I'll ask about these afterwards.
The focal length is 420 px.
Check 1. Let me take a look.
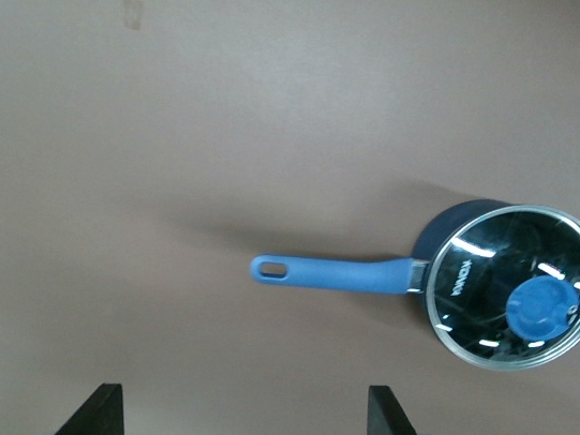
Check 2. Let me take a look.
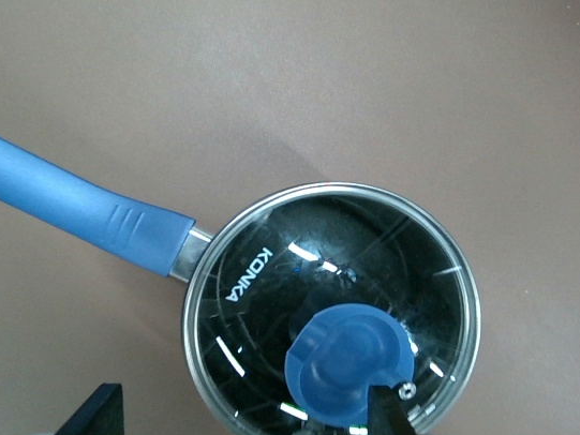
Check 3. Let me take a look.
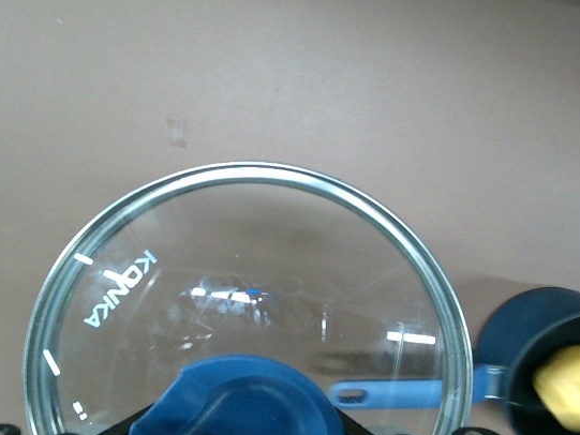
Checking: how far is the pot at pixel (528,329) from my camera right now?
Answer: 410 millimeters.
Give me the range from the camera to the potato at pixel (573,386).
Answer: 423 millimeters.
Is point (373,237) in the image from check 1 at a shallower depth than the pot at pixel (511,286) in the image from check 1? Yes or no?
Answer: No.
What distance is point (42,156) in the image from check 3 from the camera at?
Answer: 439 millimeters.
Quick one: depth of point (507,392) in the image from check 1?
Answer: 521 millimeters.
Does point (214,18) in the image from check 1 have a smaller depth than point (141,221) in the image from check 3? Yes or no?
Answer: No.
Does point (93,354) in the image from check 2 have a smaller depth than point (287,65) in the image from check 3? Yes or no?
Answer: Yes.
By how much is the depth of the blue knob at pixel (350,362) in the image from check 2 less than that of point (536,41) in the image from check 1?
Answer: 252 millimeters.
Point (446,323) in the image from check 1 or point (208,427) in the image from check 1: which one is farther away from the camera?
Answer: Point (208,427) in the image from check 1.
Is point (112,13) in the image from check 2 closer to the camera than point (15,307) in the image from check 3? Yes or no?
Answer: Yes.
